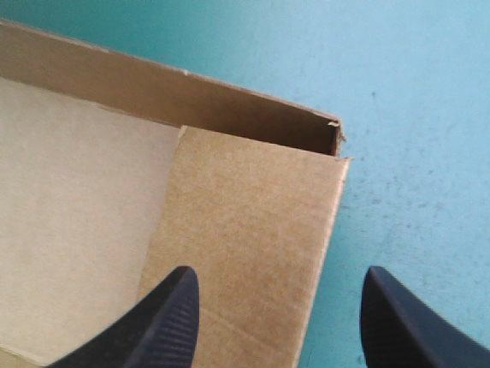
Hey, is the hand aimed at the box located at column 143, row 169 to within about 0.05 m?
no
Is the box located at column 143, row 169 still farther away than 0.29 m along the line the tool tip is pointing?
no
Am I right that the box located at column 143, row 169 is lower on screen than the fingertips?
no
